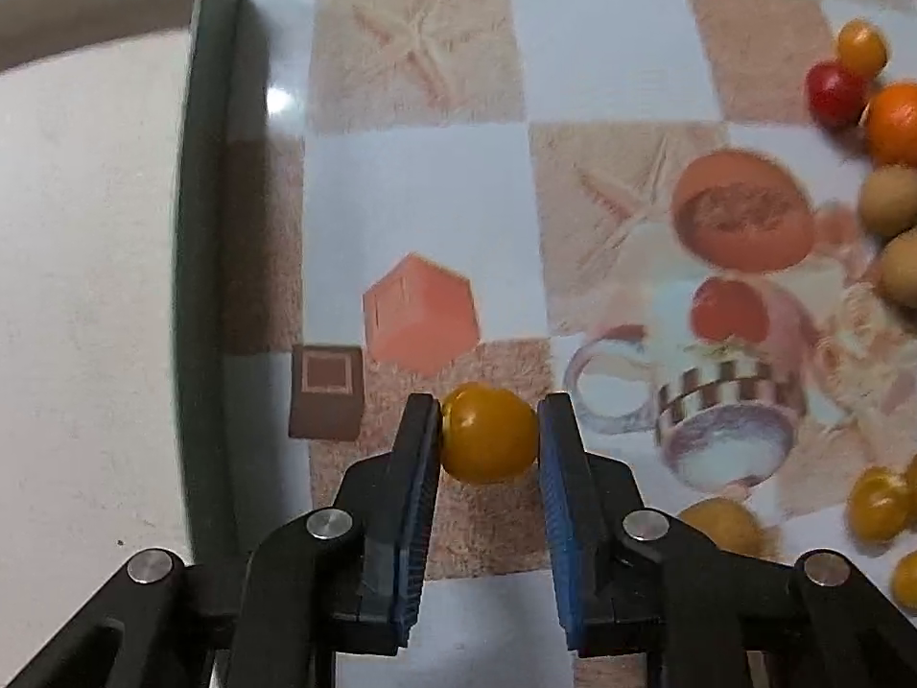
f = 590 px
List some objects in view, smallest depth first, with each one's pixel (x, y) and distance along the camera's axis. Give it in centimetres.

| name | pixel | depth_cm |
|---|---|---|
| red cherry tomato | [722, 310] | 16.4 |
| red cherry tomato | [835, 96] | 17.0 |

